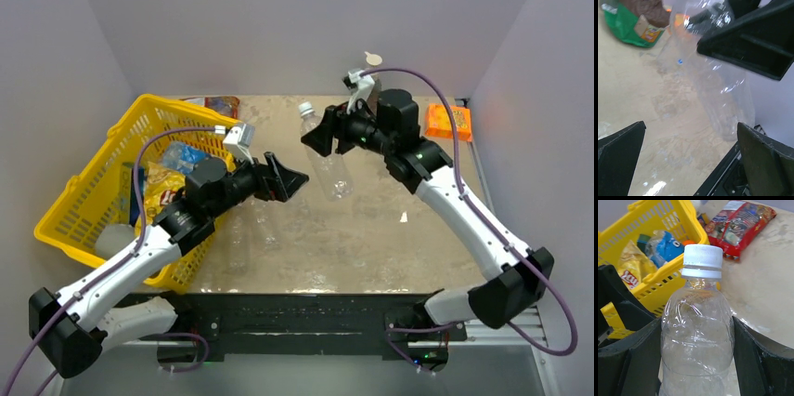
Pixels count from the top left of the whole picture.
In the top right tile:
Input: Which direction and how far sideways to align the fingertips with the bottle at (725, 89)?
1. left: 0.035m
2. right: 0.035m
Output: 2. right: 0.035m
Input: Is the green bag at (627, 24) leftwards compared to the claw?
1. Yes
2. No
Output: 1. Yes
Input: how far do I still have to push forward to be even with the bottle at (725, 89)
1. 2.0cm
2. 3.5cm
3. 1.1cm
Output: 2. 3.5cm
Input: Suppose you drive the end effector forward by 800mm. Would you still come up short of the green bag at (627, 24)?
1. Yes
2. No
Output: 2. No
